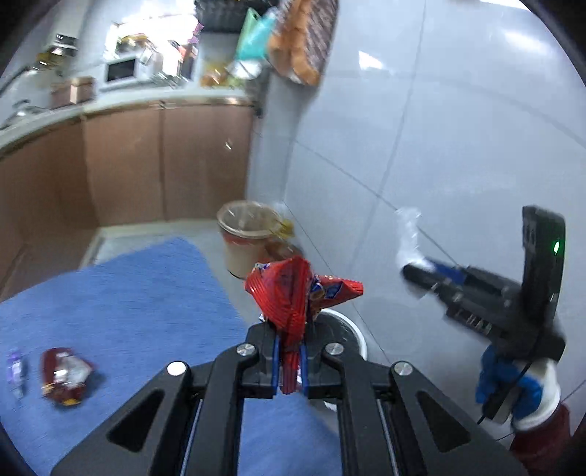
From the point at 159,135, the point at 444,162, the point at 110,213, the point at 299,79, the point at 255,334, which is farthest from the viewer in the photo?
the point at 110,213

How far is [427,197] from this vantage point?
35.8 cm

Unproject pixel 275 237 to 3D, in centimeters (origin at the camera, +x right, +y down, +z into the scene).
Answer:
(-5.1, -3.5, 85.1)

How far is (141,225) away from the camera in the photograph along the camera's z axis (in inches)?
42.21

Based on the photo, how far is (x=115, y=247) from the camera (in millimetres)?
992

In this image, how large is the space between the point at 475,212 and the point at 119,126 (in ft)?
4.246

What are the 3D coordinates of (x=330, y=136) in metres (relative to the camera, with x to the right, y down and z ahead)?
(0.129, -0.350, 0.645)

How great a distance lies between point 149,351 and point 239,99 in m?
1.038

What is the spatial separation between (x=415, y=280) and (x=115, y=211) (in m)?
1.343

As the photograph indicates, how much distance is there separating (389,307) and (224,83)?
148.6cm

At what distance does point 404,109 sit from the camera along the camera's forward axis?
0.364m

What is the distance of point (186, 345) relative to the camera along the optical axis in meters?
0.269

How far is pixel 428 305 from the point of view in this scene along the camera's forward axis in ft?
1.217

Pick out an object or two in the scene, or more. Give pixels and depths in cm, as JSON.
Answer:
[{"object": "red wrapper", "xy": [293, 293], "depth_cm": 8.7}]

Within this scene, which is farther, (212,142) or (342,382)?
(212,142)

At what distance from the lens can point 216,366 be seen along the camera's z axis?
64 millimetres

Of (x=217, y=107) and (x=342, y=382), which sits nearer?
(x=342, y=382)

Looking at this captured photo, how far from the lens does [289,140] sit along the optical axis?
0.908 metres
